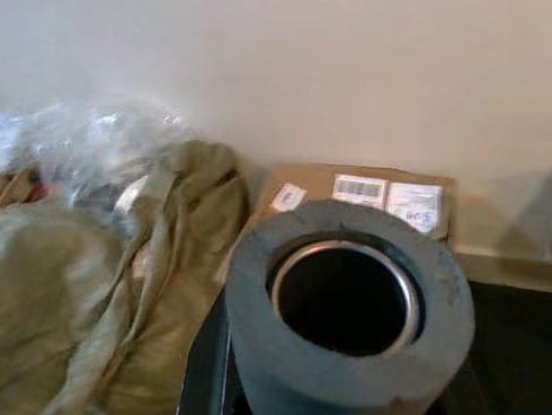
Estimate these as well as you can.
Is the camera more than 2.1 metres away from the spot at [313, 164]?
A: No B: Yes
A
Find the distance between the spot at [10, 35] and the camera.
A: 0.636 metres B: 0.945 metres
B
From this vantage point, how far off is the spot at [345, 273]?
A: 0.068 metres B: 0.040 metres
A
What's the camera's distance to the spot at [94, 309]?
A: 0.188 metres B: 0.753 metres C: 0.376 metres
B
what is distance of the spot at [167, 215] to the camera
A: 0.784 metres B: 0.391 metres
A
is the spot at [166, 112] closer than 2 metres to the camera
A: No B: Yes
B
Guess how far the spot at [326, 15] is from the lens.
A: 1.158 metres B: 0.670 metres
B
